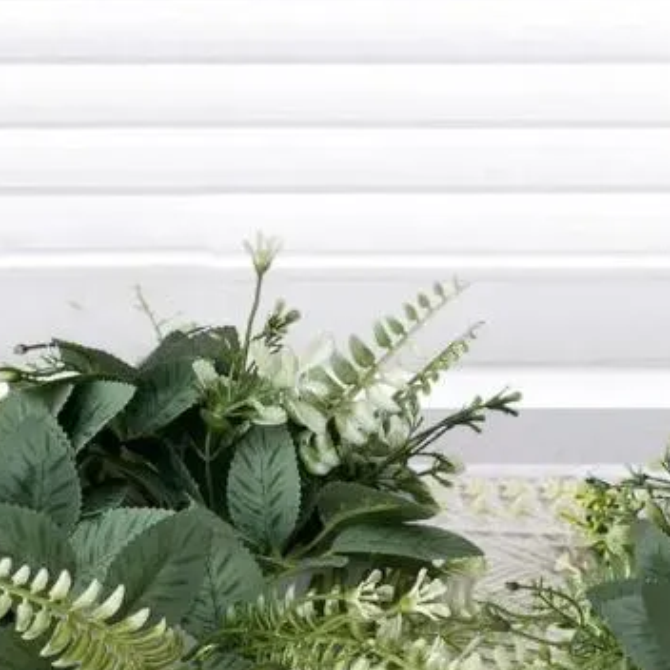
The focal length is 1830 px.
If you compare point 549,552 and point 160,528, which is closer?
point 160,528

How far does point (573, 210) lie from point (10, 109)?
0.62 metres

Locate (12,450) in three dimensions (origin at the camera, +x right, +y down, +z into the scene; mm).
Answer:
(-117, 42, 676)

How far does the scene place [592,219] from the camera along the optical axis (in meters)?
2.01

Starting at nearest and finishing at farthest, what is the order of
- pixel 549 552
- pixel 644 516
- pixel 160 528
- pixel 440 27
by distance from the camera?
pixel 160 528 → pixel 644 516 → pixel 549 552 → pixel 440 27

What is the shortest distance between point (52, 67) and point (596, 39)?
593 mm

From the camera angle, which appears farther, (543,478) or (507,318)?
(507,318)

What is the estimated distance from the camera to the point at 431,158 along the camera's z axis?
2013 mm

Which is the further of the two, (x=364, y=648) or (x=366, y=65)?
(x=366, y=65)

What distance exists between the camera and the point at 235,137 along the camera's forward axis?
2048 mm

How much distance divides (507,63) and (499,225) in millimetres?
174

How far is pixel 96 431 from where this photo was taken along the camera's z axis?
2.37 feet

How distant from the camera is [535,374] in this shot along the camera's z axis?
2.04m

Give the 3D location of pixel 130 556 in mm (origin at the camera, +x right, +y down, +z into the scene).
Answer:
(-66, 72, 600)

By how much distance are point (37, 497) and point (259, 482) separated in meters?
0.09

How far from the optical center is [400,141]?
202cm

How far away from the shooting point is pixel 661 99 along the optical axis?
6.50 ft

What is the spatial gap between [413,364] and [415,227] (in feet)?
0.73

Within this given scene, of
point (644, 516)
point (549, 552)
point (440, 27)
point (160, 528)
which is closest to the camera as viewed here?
point (160, 528)

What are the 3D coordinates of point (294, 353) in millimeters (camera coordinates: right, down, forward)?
(-17, 8, 764)

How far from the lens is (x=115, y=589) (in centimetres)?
59

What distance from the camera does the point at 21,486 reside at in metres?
0.67

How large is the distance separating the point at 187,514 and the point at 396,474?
0.57 ft
